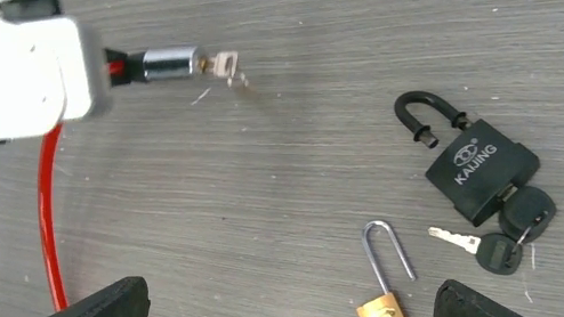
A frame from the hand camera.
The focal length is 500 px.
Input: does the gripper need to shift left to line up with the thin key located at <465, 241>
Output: no
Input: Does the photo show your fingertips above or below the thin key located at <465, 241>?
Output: The fingertips appear below the thin key located at <465, 241> in the photo.
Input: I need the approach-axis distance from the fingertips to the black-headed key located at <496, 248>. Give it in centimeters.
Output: That'd be 11.6 centimeters.
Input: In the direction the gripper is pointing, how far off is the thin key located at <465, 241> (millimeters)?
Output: Roughly 129 millimeters ahead of the tips.
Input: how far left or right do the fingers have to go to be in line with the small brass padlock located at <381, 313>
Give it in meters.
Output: Close to 0.064 meters to the right.
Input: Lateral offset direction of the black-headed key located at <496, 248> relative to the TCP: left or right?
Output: Pretty sure it's right.
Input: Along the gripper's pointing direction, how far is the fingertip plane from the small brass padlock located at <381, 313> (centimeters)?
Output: 9.8 centimeters from the fingertips.
